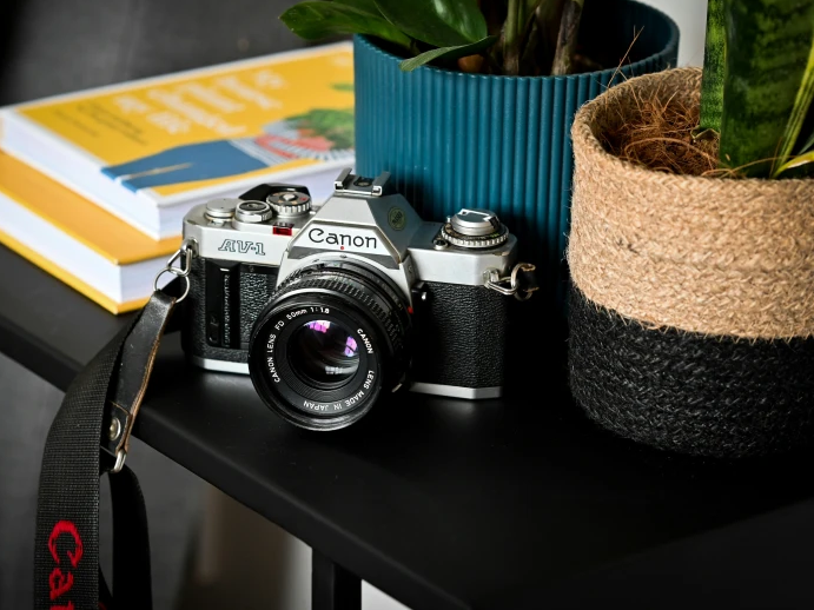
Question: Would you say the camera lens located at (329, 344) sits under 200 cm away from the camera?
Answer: Yes.

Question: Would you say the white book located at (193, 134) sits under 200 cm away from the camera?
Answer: Yes.

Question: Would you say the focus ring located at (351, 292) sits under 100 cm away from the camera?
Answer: Yes.

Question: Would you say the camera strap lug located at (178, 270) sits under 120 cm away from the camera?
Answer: Yes.

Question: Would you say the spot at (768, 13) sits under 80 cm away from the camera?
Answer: Yes.

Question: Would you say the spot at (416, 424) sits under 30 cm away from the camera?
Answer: No.

